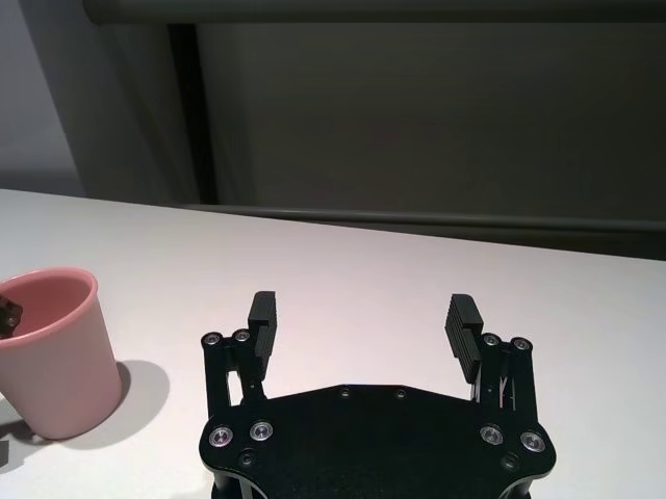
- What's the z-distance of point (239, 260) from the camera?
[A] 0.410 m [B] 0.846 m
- [A] 0.410 m
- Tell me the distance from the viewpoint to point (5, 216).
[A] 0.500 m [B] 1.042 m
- [A] 0.500 m
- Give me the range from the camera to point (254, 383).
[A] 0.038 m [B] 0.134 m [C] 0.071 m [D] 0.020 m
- [B] 0.134 m
